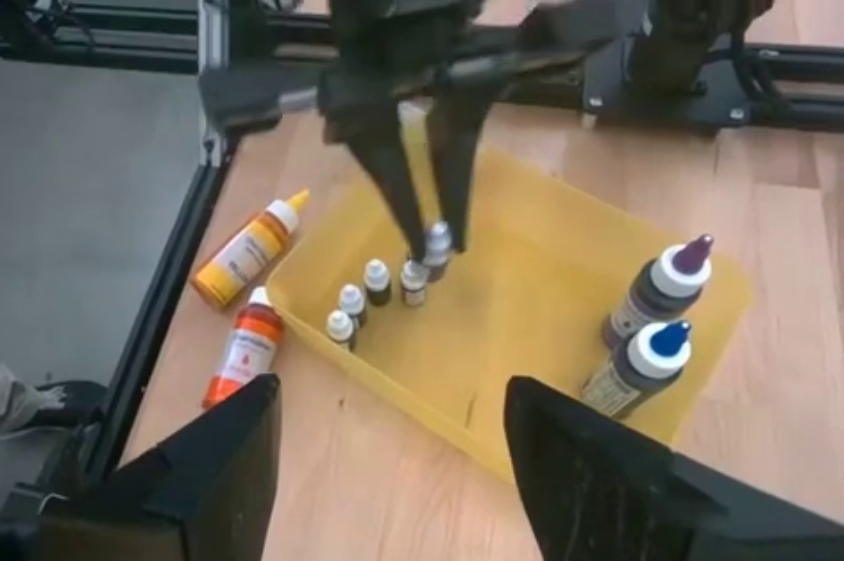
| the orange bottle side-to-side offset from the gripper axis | left: 8.0 centimeters |
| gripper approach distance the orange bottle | 33.3 centimeters |
